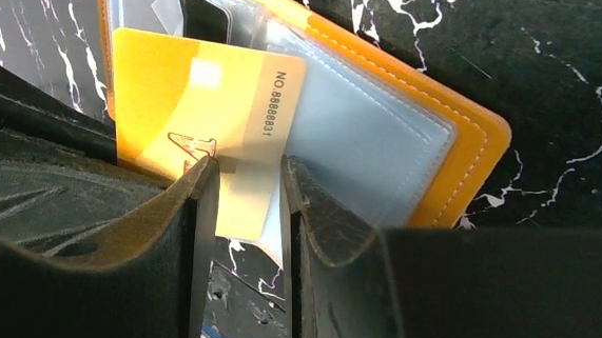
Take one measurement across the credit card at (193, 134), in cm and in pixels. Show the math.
True size ≈ 5.3 cm
Endpoints: (116, 121), (283, 150)
Apparent size = √((283 - 116)² + (150 - 121)²) = 169 px
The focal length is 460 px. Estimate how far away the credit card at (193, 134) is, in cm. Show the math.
Depth = focal length · true size / apparent size = 460 · 5.3 / 169 = 14.4 cm
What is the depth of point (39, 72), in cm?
29.7
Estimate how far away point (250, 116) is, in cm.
14.0
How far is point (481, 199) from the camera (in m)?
0.113
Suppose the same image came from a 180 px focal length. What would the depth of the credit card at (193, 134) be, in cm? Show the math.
Depth = focal length · true size / apparent size = 180 · 5.3 / 169 = 5.6 cm
